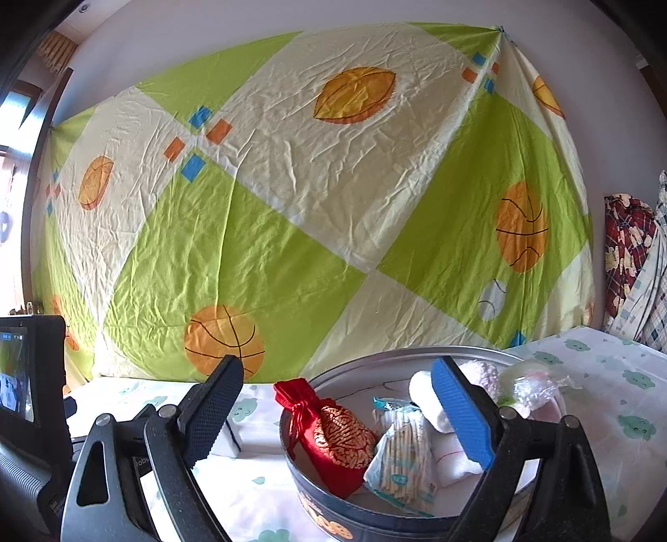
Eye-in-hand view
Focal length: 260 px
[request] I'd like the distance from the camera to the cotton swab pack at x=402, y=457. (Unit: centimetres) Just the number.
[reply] 15.5
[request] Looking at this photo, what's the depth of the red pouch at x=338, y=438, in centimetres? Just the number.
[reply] 17.7
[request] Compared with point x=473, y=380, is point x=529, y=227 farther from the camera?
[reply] Yes.
